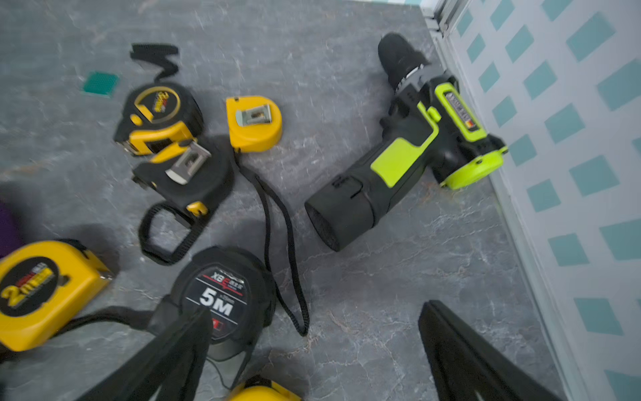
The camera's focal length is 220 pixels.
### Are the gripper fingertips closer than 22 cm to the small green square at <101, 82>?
nope

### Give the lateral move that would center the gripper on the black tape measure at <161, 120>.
left: 13.9 cm

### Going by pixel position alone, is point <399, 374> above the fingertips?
nope

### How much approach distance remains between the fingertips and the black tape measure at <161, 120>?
14.2 cm

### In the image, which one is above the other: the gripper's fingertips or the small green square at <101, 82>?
the small green square at <101, 82>

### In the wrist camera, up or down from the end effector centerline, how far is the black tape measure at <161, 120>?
up: 5.3 cm

